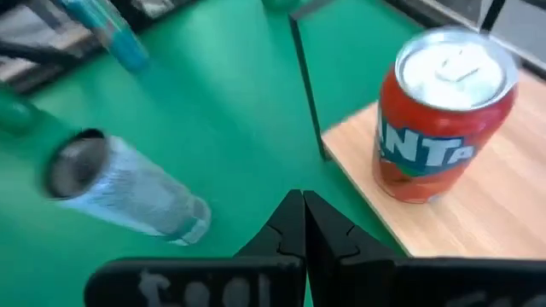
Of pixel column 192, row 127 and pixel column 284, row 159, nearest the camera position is pixel column 284, row 159.
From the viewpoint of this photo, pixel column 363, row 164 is 10.1 inches away.
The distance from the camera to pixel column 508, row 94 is 5.0 inches.
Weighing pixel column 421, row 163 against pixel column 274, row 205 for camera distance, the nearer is pixel column 421, row 163.
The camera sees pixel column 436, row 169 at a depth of 6.5 inches.
